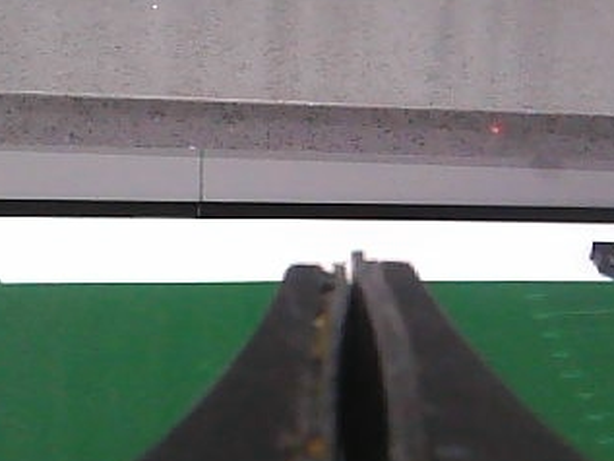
Question: The point at [396, 250] closer than the point at [188, 322]?
Answer: Nope.

Question: What distance separates the point at [518, 322] from the camera?
Answer: Approximately 50.3 centimetres.

Question: Please tell me whether the point at [68, 264] or the point at [258, 312] is farther from the camera.
Answer: The point at [68, 264].

Question: Compute the norm of the vector from the point at [188, 322] to the point at [68, 264].
Answer: Approximately 18.5 centimetres.

Question: What's the z-distance of the point at [196, 82] from the camera?
Answer: Approximately 67.2 centimetres.

Question: Say the depth of the point at [421, 179].
Answer: Approximately 70.6 centimetres.

